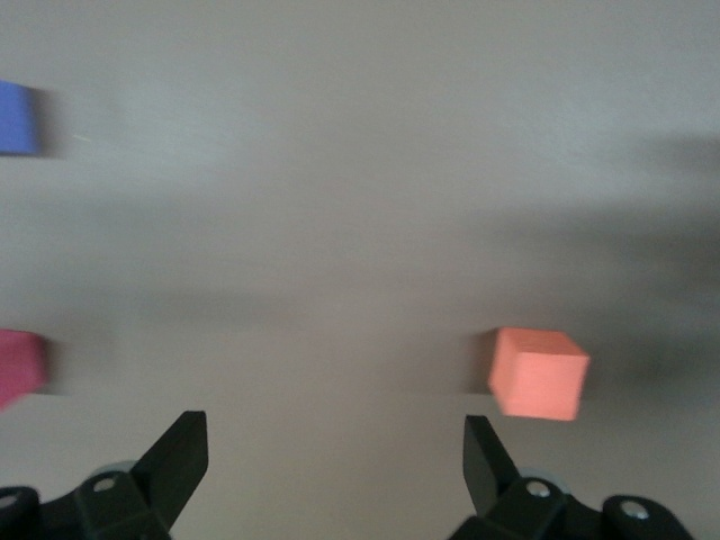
Input: Suppose the picture is rotated 180 degrees. Which side of the gripper would the red-pink cube at 20,348 then be on, right or left?
A) right B) left
Output: A
Input: One person says the red-pink cube at 20,348 is left of the orange block at 538,370 in the camera view; another says right. Which word did the mistaken person use: left or right?
A) left B) right
Output: B
Input: In the camera image, does the orange block at 538,370 fail to be on the gripper's left?
A) no B) yes
Output: B
